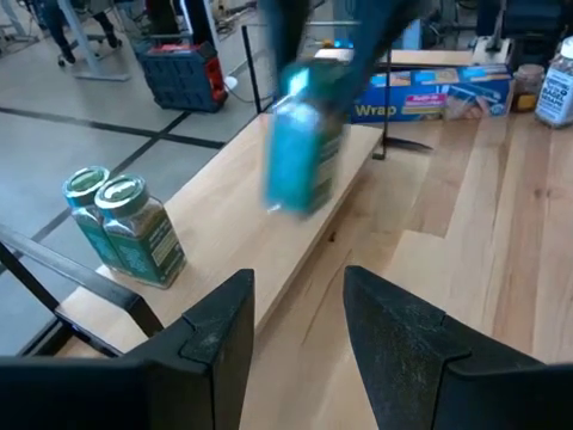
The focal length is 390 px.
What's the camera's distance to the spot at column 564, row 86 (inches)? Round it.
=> 20 inches.
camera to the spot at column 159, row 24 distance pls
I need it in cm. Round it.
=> 289 centimetres.
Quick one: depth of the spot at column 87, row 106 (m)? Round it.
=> 3.04 metres.
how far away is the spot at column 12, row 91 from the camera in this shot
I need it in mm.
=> 3580 millimetres.
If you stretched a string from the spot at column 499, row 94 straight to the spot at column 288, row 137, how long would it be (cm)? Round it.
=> 45 centimetres.
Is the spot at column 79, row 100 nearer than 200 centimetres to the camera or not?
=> No.
